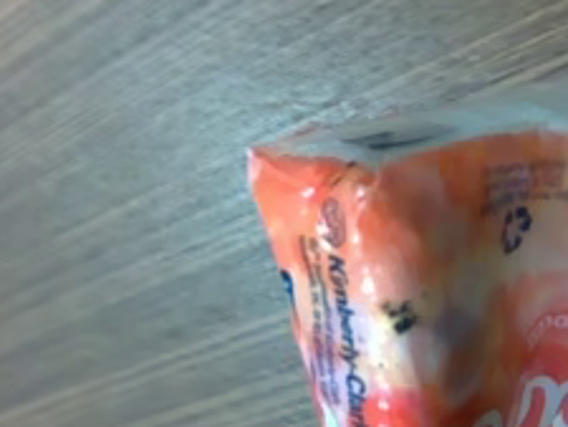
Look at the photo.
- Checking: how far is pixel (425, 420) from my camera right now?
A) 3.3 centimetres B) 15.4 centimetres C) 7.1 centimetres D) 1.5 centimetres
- C
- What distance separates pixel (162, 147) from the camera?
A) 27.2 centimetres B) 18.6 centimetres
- B
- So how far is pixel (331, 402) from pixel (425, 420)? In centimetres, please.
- 1.0 centimetres
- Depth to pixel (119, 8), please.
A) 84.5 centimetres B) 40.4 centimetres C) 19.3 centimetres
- C
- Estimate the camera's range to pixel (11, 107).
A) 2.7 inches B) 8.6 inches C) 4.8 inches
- B
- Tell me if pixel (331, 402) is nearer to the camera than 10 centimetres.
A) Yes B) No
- A
